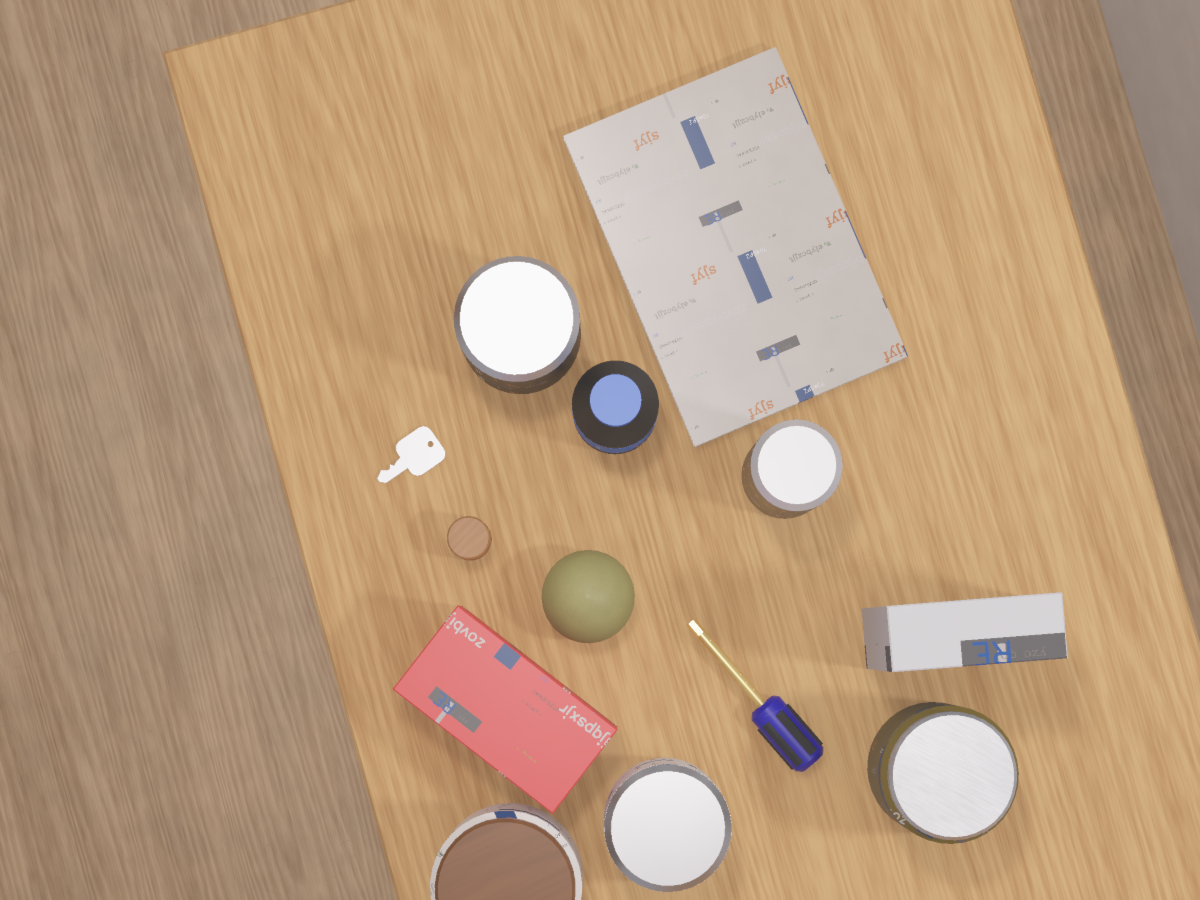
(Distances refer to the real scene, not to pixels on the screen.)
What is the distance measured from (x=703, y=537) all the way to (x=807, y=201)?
0.216 metres

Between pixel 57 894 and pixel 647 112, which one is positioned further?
pixel 57 894

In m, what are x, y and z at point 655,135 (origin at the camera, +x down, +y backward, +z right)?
(-0.194, -2.047, 0.034)

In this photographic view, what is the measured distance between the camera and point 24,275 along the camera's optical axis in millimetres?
2738

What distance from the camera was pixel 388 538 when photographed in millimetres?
2047

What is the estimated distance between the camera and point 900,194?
2058 mm

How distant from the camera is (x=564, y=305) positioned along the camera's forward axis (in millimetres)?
1944

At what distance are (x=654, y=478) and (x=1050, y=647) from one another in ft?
0.992

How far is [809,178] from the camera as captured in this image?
2.046 meters

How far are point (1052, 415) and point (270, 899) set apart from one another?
3.086 ft

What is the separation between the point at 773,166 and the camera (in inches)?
80.56

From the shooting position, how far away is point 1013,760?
1.915m

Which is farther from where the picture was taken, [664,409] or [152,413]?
[152,413]

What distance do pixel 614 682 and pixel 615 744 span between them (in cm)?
3.8

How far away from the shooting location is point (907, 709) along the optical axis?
201.2cm

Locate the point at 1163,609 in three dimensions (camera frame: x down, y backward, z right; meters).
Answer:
(0.098, -2.044, 0.346)
